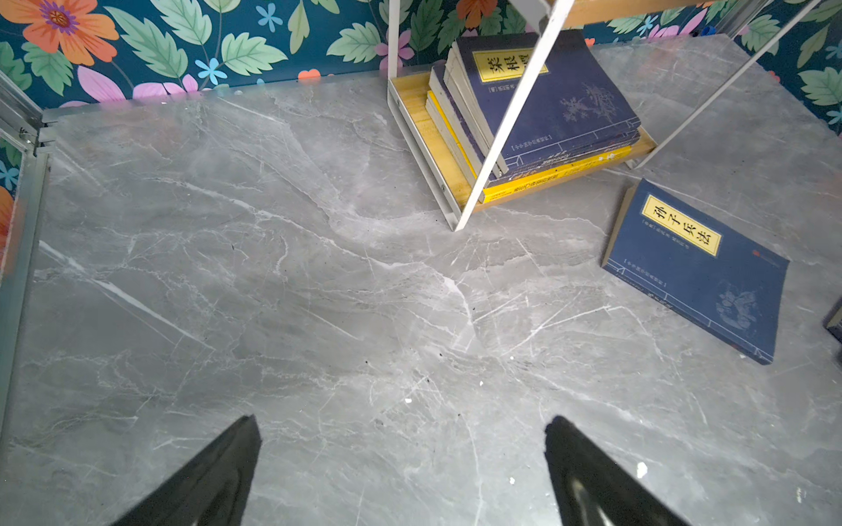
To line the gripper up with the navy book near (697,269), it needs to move 0.34 m to the right.
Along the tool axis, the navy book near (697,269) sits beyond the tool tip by 0.24 m.
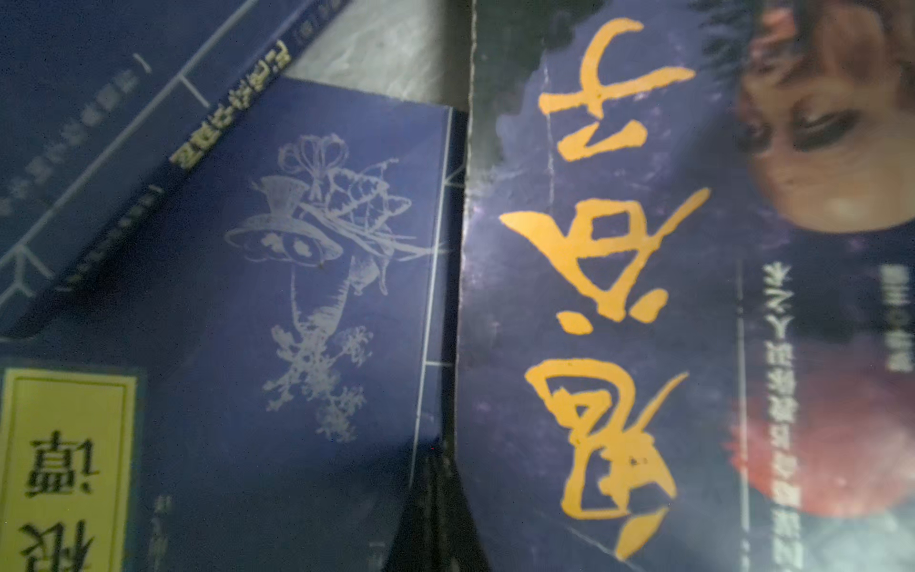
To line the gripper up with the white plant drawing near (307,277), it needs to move 0.04 m to the left.
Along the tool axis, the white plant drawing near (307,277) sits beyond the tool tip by 0.02 m.
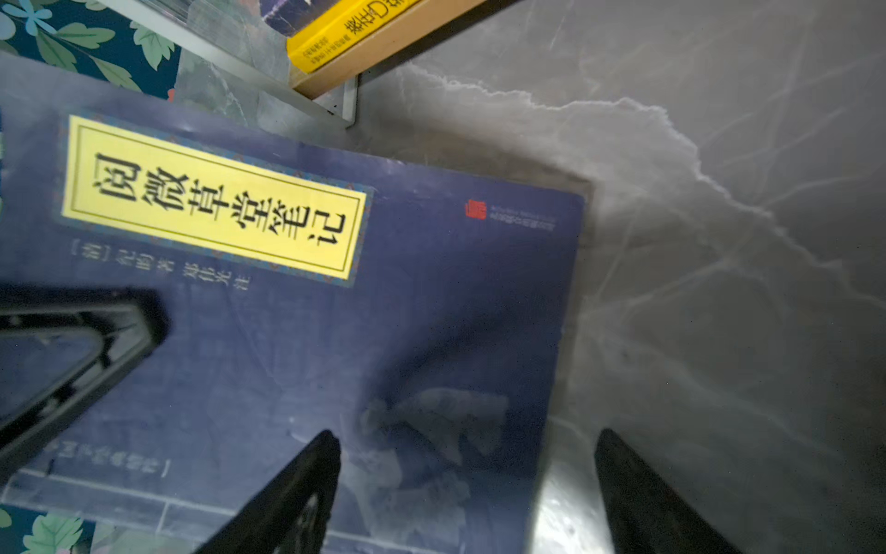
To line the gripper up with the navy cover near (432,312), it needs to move 0.01 m to the left.
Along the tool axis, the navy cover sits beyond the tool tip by 0.03 m.
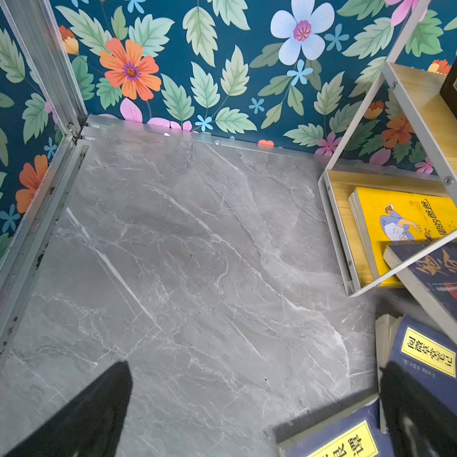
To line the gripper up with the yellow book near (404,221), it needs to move 0.24 m to the right.
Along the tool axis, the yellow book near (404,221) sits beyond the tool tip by 0.30 m.
